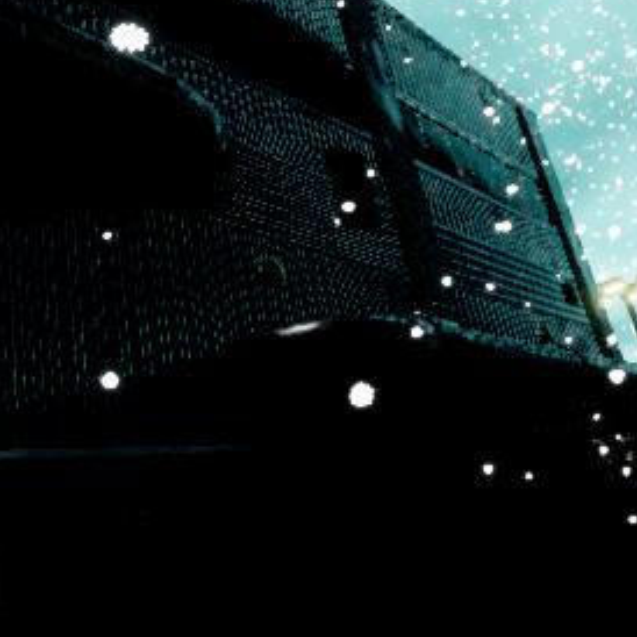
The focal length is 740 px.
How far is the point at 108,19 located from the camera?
985 centimetres

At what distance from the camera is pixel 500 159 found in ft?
60.9

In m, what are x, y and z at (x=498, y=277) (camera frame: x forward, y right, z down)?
(15.54, 3.88, -0.92)

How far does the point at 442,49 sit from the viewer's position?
17928 mm

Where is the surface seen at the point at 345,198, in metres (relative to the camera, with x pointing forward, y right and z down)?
(11.98, 0.47, -1.98)

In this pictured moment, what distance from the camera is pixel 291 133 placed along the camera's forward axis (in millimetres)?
11901

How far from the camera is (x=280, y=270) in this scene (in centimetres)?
1011

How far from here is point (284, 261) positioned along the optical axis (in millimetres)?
10548

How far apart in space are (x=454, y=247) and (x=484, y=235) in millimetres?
1638

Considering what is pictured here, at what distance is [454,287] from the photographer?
13909mm

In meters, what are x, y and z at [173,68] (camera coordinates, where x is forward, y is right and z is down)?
(10.41, -1.94, -3.48)

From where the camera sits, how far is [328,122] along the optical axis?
1289 centimetres

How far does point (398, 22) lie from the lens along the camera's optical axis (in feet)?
55.0
